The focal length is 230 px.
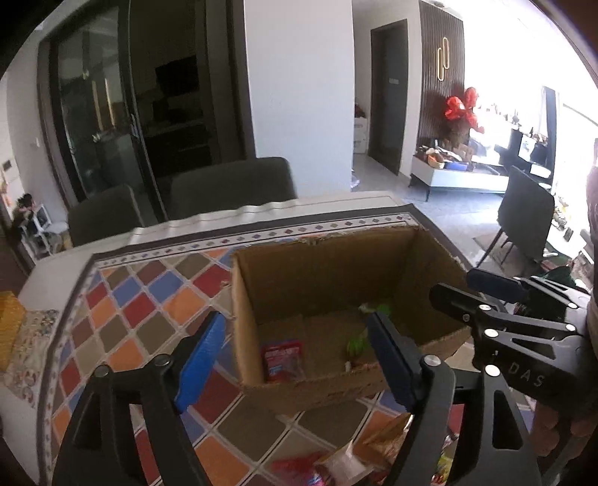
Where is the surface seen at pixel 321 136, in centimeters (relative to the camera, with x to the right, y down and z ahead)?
(14.9, -69.3, 122.2)

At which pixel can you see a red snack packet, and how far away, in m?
(281,358), 0.266 m

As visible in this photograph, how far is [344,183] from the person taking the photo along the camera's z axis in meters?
1.46

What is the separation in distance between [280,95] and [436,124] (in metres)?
1.92

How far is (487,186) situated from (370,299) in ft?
9.93

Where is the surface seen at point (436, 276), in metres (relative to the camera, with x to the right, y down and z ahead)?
(0.170, 0.027, 0.241)

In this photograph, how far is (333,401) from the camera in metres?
0.21

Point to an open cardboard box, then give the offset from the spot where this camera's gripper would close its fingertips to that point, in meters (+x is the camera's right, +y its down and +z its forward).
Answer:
(321,269), offset (0.030, -0.016, 0.142)

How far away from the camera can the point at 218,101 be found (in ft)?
3.68

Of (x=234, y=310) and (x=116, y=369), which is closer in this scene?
(x=234, y=310)

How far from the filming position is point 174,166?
2763 mm

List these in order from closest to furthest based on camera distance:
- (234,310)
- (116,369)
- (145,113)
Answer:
(234,310) < (116,369) < (145,113)

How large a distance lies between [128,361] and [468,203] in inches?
118.50

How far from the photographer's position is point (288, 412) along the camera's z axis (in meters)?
0.22

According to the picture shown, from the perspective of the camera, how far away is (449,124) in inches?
73.21

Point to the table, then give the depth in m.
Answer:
(156, 311), 0.356 m

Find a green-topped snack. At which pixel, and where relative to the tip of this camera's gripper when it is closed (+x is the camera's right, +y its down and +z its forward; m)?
[355,345], offset (0.080, 0.087, 0.152)

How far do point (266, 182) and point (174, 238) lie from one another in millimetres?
296

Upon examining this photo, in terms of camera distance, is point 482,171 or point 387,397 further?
point 482,171

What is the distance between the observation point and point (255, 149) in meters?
1.20

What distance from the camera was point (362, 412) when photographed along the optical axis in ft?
0.74
